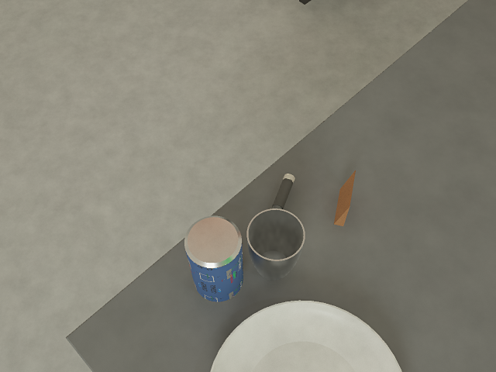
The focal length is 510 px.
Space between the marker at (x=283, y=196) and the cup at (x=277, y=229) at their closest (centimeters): 2.3 centimeters
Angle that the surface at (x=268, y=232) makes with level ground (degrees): 82°
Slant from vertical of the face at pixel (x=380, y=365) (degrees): 61°
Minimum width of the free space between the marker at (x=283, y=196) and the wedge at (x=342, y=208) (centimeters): 6.9 centimeters
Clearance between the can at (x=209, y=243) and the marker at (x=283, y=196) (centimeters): 6.3 centimeters
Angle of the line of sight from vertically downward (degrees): 32°
